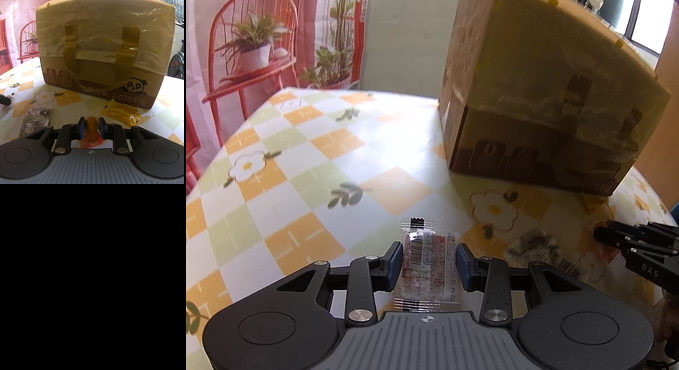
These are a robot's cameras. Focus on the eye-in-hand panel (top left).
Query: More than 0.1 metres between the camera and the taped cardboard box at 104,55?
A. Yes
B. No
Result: A
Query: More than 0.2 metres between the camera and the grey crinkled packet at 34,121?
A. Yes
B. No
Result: B
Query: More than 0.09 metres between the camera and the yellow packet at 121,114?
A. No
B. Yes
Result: B
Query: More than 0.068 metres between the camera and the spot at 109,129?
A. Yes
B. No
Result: A
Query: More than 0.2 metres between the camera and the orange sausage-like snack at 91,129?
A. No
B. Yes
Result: A
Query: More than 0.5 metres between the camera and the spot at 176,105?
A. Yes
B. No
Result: B
